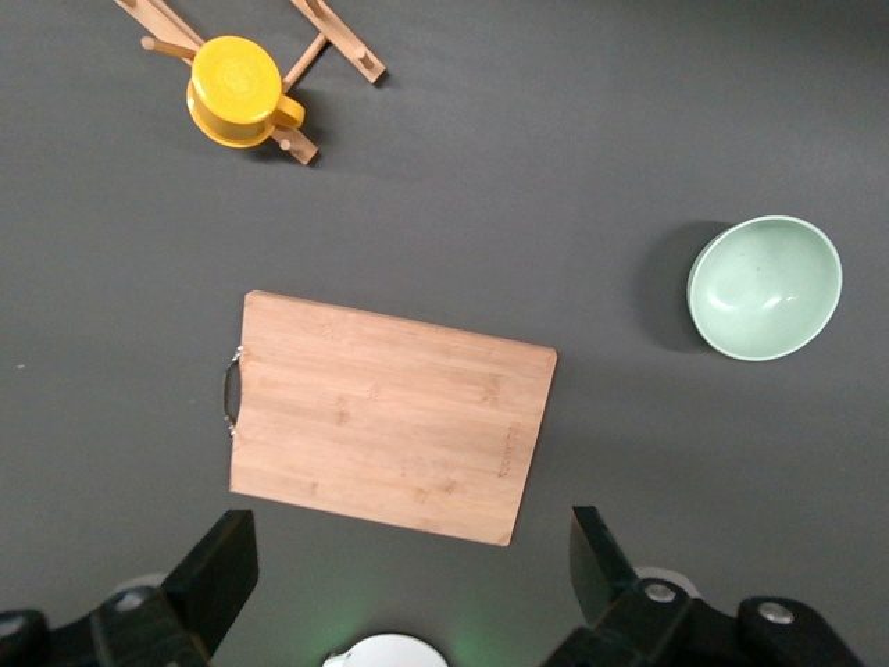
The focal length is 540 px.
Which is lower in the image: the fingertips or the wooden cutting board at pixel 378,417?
The fingertips.

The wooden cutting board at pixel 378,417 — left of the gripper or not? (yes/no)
Yes.

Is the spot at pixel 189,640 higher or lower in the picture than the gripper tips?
Lower.

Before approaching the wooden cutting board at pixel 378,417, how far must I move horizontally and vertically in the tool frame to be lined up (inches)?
2.6 in left / 2.4 in down.

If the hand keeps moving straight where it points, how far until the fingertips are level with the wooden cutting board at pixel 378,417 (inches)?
16.6 in.

